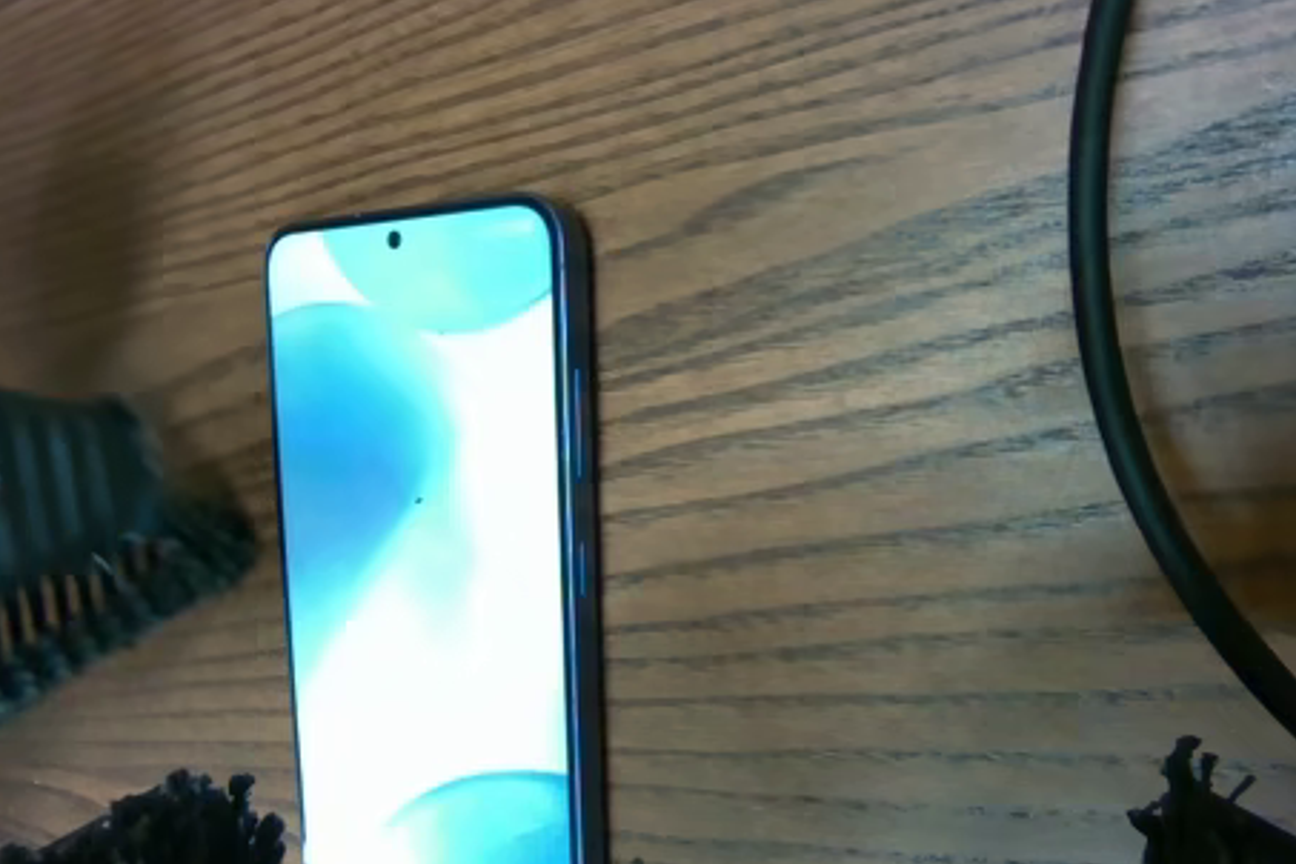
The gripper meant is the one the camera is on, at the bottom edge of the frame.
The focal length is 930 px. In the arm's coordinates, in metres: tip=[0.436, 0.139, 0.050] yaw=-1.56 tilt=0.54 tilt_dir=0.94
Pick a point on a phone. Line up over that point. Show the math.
Phone: at (430, 298)
Where the gripper would land: (864, 671)
Gap right in the image ≈ -0.079 m
Gap up in the image ≈ 0.060 m
Image right, in the arm's axes = (cos(yaw), sin(yaw)) = (cos(-1.56), sin(-1.56)) = (0.011, -1.000)
Image up, in the arm's axes = (-sin(yaw), cos(yaw)) = (1.000, 0.011)
Move = gap right × image right + gap up × image up = -0.079 × (0.011, -1.000) + 0.060 × (1.000, 0.011) = (0.059, 0.080) m
New position = tip + move = (0.436, 0.139) + (0.059, 0.080) = (0.495, 0.219) m
Length of the move = √(0.059² + 0.080²) = 0.099 m
Already lined up (within 0.02 m)? 0.099 ≥ 0.02, so no
